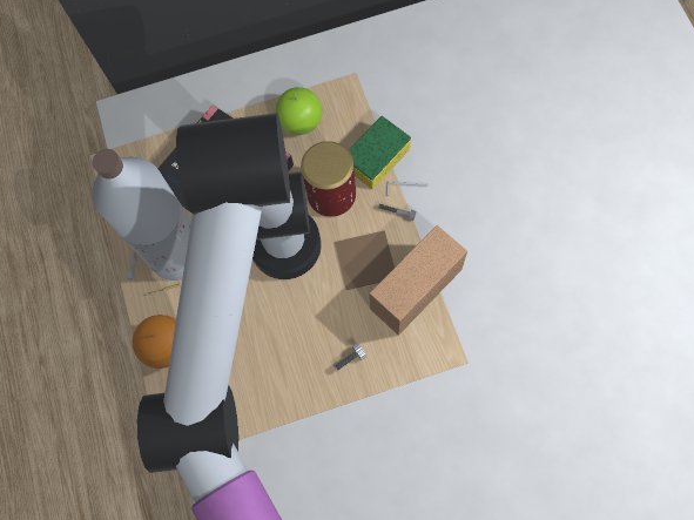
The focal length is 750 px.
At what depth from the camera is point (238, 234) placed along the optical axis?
0.68 metres

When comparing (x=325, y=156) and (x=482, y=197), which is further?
(x=482, y=197)

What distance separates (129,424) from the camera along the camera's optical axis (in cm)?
178.9

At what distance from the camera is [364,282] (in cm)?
110.1

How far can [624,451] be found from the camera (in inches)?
39.92

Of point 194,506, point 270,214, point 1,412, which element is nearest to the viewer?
point 194,506

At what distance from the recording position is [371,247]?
111.8cm

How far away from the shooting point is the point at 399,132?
1136mm

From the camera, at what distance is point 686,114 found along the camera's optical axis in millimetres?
1171

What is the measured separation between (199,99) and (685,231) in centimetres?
77.6

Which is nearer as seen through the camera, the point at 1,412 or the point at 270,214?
the point at 270,214

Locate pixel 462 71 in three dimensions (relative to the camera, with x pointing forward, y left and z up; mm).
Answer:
(1213, -185, 305)

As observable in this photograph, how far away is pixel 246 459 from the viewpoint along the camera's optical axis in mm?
1031

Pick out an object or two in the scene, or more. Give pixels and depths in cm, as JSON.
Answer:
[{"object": "box", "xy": [417, 279], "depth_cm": 101.3}, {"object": "sponge", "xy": [378, 152], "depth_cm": 112.6}, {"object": "bottle", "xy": [142, 210], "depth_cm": 89.3}, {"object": "tile", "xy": [364, 260], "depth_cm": 111.2}]

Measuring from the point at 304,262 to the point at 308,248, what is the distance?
0.02 m

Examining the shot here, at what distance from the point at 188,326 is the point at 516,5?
0.84m

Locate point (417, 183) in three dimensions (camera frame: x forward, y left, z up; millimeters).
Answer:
(1147, -107, 116)

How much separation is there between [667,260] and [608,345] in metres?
0.16
